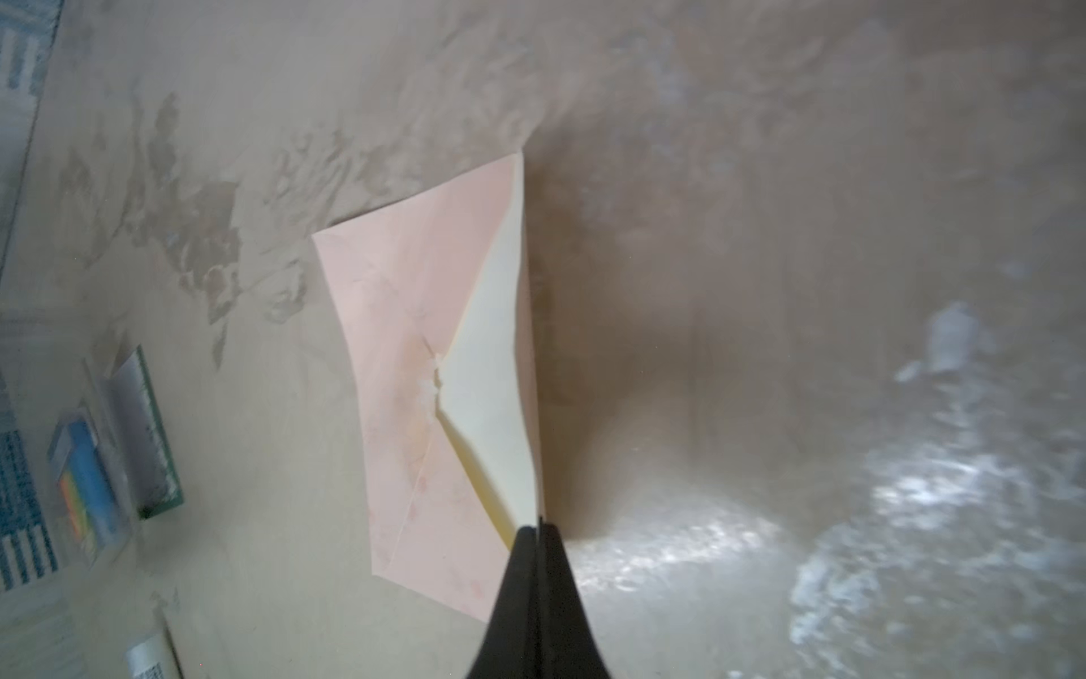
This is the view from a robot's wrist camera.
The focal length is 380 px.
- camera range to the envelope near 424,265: 16.7 cm
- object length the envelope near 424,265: 17.7 cm
